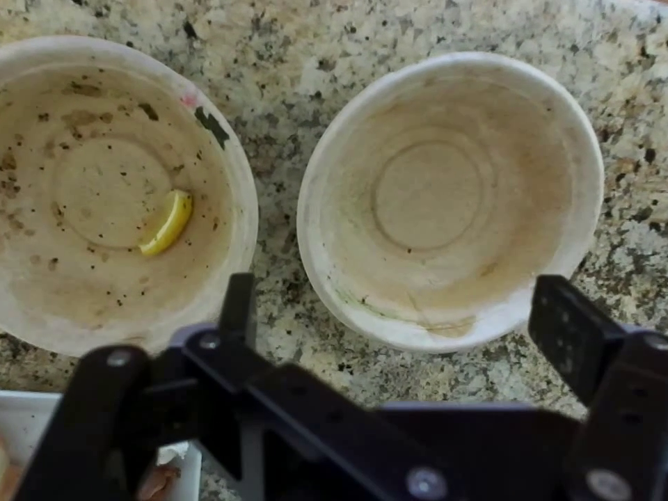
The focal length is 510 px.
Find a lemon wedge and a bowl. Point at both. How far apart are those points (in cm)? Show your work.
Lemon wedge: at (170, 223), depth ≈ 36.1 cm
Bowl: at (27, 264), depth ≈ 36.4 cm
Gap in the image plane ≈ 10.7 cm
Depth gap = 36.4 − 36.1 = 0.3 cm
Straight-line distance = √(gap in the image plane² + depth gap²) = √(10.7² + 0.3²) = 10.7 cm
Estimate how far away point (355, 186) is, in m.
0.383
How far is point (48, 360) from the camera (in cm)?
41.5
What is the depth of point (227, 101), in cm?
35.9
